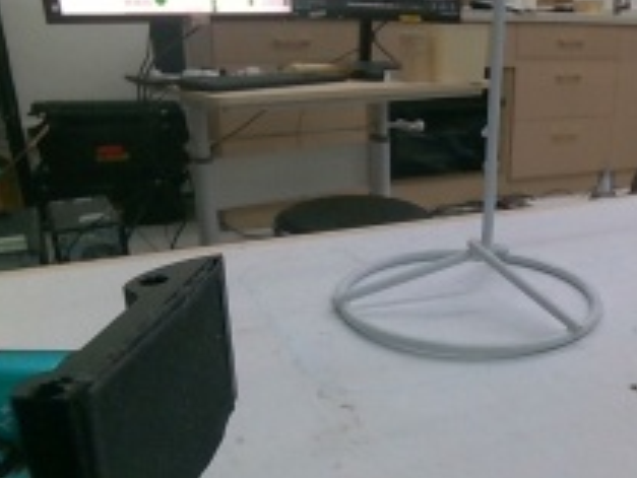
**Question:** At what distance from the camera does point (288, 10) appear?
**Answer:** 5.9 ft.

**Question:** Can you tell if point (333, 242) is closer to the camera than point (74, 153)? True or false?
**Answer:** True.

**Question:** Find the distance between point (480, 199) and point (288, 10).
**Answer:** 4.8 ft.

